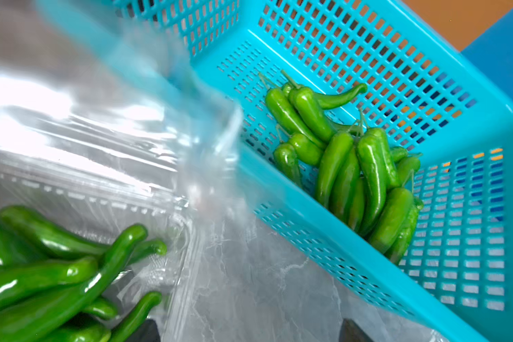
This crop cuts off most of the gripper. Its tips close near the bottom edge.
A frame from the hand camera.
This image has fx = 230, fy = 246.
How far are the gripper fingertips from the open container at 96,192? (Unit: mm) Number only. 161
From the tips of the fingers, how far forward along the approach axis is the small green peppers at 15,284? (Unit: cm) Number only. 2.2
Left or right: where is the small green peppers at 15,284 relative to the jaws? left
